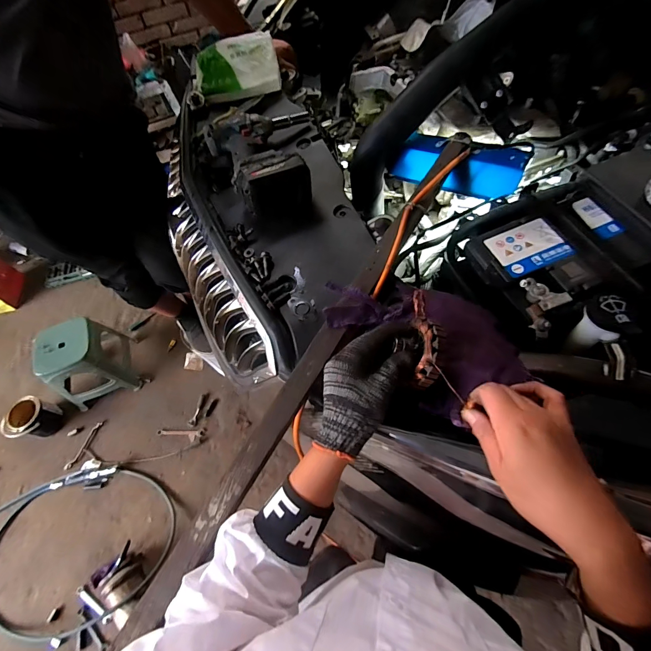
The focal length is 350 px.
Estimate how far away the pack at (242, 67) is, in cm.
77.6
